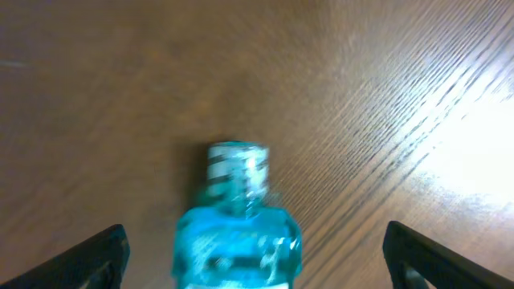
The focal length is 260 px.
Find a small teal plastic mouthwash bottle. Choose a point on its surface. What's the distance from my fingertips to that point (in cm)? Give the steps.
Where the fingertips would meet: pixel (255, 237), depth ≈ 9.5 cm
Small teal plastic mouthwash bottle: pixel (238, 238), depth ≈ 13.8 cm
Forward = object depth - fingertip depth = 13.8 - 9.5 = 4.3 cm
Right of the fingertips ≈ -0.9 cm
Down from the fingertips ≈ 1.6 cm
Straight-line distance = √(forward² + right² + down²) = √(4.3² + (-0.9)² + 1.6²) = 4.7 cm
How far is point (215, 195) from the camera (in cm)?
14.3
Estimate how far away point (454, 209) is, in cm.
18.4
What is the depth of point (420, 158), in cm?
17.8
